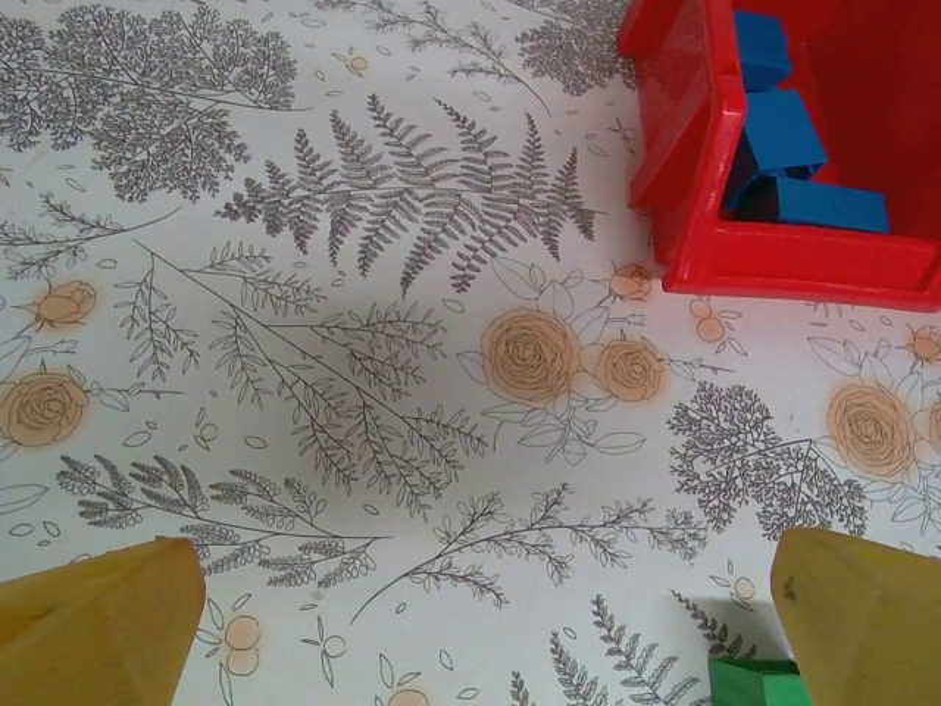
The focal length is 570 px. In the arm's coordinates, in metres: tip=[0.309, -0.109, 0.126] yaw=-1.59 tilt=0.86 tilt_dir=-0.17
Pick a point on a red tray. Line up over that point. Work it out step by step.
Red tray: pixel (863, 55)
Where the gripper would land: (431, 577)
Error right in the image ≈ 0.198 m
Error up in the image ≈ 0.227 m
Image right, in the arm's axes = (cos(yaw), sin(yaw)) = (cos(-1.59), sin(-1.59)) = (-0.019, -1.000)
Image up, in the arm's axes = (-sin(yaw), cos(yaw)) = (1.000, -0.019)
Move = error right × image right + error up × image up = 0.198 × (-0.019, -1.000) + 0.227 × (1.000, -0.019) = (0.223, -0.202) m
Goal = tip + move = (0.309, -0.109) + (0.223, -0.202) = (0.532, -0.311) m
Distance to move = √(0.223² + (-0.202)²) = 0.301 m
Already lined up (within 0.02 m)? 0.301 ≥ 0.02, so no
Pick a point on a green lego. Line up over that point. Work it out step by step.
Green lego: pixel (743, 683)
Where the gripper would land: (431, 577)
Error right in the image ≈ 0.098 m
Error up in the image ≈ -0.033 m
Image right, in the arm's axes = (cos(yaw), sin(yaw)) = (cos(-1.59), sin(-1.59)) = (-0.019, -1.000)
Image up, in the arm's axes = (-sin(yaw), cos(yaw)) = (1.000, -0.019)
Move = error right × image right + error up × image up = 0.098 × (-0.019, -1.000) + (-0.033) × (1.000, -0.019) = (-0.035, -0.097) m
Goal = tip + move = (0.309, -0.109) + (-0.035, -0.097) = (0.274, -0.206) m
Distance to move = √((-0.035)² + (-0.097)²) = 0.103 m
Already lined up (within 0.02 m)? 0.103 ≥ 0.02, so no
